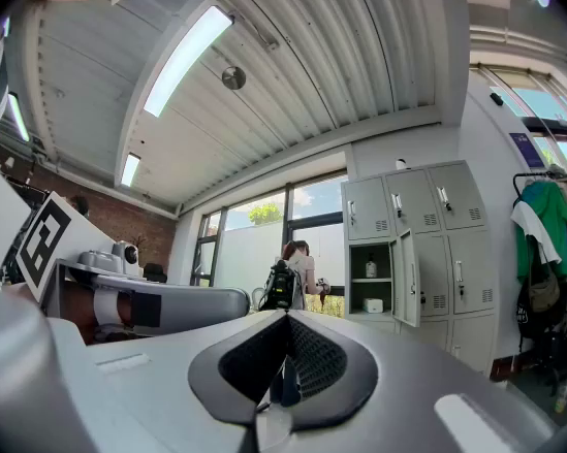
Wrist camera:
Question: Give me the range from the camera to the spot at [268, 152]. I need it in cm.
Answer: I'd estimate 214.0 centimetres.

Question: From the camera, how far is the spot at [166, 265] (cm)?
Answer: Approximately 361.1 centimetres.

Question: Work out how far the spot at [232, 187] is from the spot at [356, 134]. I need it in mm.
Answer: approx 2120 millimetres

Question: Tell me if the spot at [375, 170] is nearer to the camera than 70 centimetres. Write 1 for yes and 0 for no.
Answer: 0

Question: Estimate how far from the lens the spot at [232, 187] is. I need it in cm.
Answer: Roughly 269.6 centimetres.

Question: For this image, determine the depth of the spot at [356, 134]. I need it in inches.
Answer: Approximately 59.5 inches.

